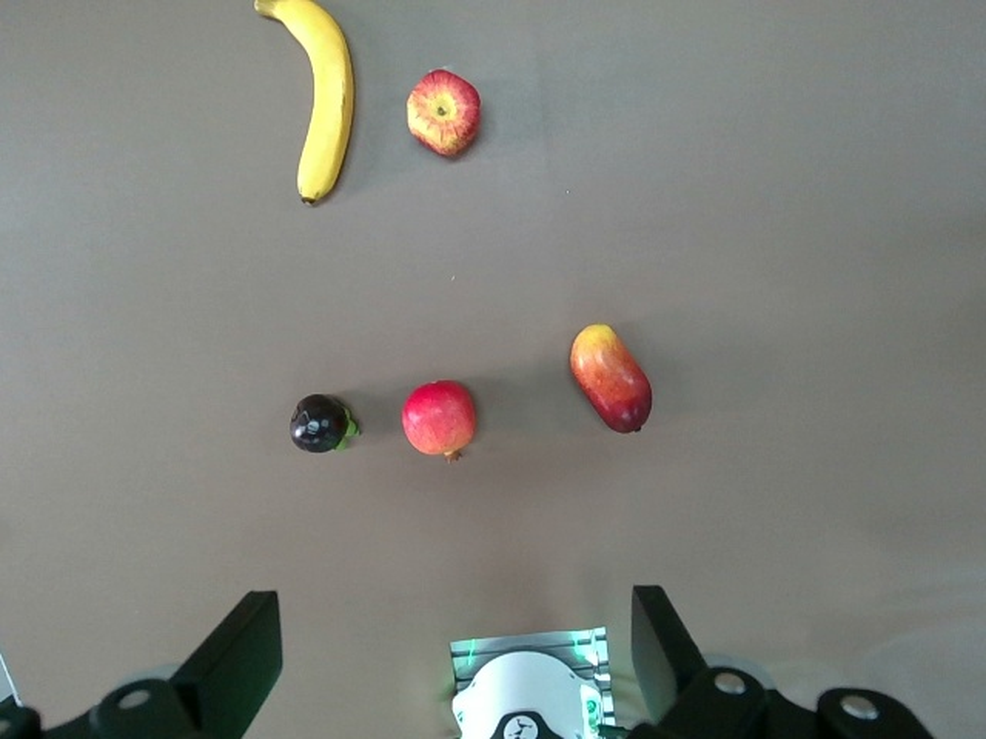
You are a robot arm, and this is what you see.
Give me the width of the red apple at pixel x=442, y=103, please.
about 6.7 centimeters
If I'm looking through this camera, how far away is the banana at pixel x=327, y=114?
about 56.8 centimeters
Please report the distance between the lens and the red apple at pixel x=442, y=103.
about 53.9 centimeters
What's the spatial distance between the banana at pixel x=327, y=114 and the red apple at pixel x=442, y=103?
about 11.7 centimeters
